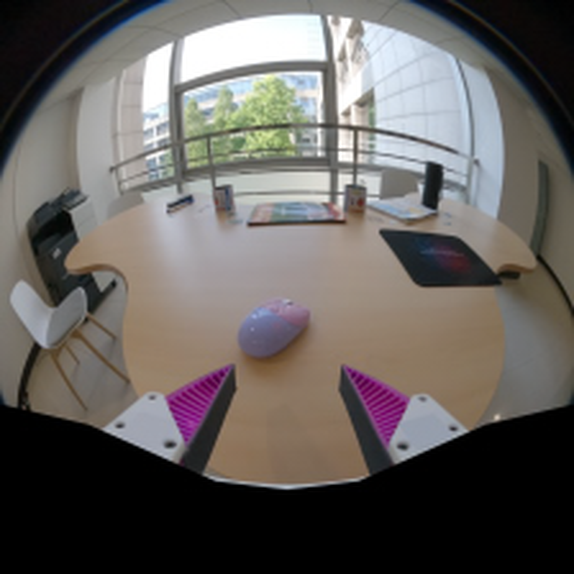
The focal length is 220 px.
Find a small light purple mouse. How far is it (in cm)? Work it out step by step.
Pixel: (272, 326)
Endpoints: (246, 351), (293, 304)
Size in pixels = sqrt((293 - 246)**2 + (351 - 304)**2) = 66 px
Physical size ~ 8.1 cm
Distance from the camera = focal length * physical size / size in pixels = 220 * 8.1 / 66 = 27.0 cm
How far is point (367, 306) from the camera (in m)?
0.323
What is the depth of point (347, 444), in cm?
16.6
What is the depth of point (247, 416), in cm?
19.7
